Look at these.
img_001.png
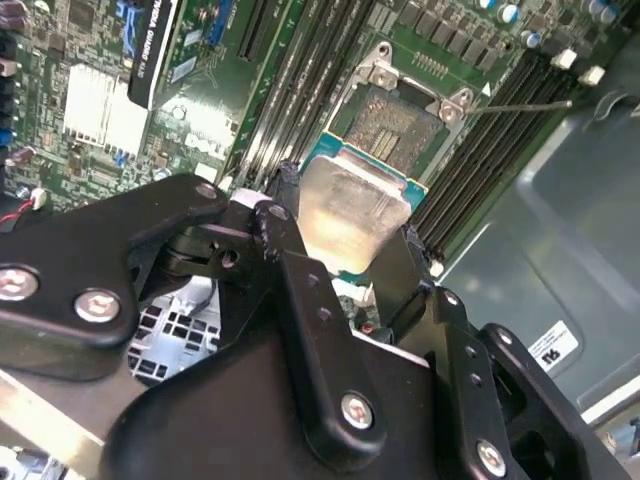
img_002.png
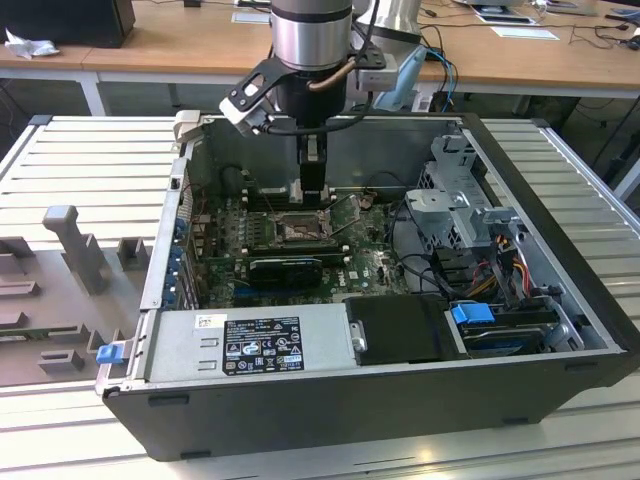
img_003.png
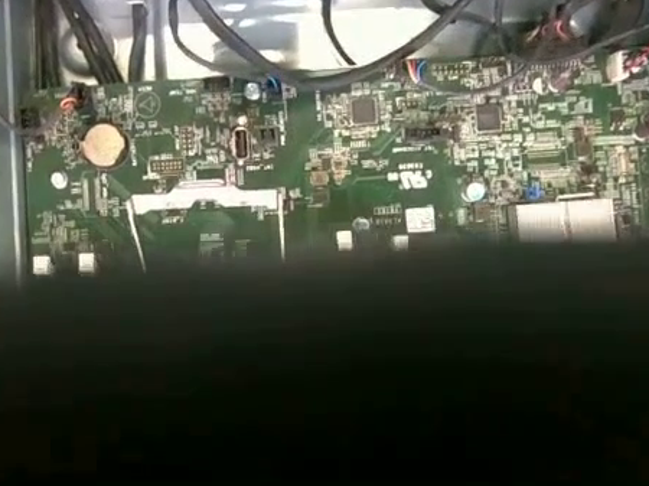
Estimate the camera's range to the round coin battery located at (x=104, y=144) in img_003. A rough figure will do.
256 millimeters
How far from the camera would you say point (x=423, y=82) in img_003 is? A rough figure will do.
253 millimeters
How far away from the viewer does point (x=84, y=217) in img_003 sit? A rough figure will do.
261 millimeters
